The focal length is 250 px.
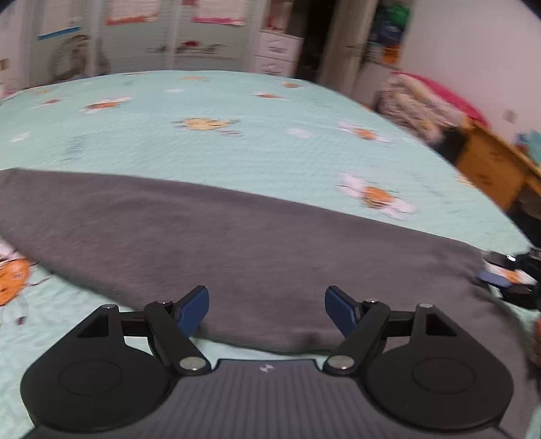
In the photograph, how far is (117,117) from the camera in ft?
1.475

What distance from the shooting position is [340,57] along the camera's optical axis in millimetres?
2191

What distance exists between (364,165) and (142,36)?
2.004 meters

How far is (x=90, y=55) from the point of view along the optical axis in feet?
4.098

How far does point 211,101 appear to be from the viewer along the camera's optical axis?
609 mm

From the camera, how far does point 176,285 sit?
18.5 centimetres

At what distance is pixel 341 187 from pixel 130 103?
22.23 inches

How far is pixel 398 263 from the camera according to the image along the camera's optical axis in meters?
0.255

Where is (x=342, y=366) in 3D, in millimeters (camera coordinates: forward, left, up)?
(57, -20, -36)

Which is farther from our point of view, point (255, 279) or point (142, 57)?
point (142, 57)

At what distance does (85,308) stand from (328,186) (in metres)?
0.345

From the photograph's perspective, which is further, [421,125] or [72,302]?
[421,125]

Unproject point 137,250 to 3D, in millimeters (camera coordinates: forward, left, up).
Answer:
(200, 112, -18)

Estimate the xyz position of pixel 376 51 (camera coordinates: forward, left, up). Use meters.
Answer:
(1.983, -1.168, 1.887)

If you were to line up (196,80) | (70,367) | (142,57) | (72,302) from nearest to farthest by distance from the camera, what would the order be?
(70,367) < (72,302) < (196,80) < (142,57)

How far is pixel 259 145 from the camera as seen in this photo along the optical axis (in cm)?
43.6

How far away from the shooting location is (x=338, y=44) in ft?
7.332

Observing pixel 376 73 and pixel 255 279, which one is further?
pixel 376 73

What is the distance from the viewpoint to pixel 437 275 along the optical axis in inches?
9.70

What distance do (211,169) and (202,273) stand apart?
19.0 cm

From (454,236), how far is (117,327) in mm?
469

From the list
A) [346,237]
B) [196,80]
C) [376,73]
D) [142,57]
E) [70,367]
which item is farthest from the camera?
[376,73]

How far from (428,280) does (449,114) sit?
1.325 meters
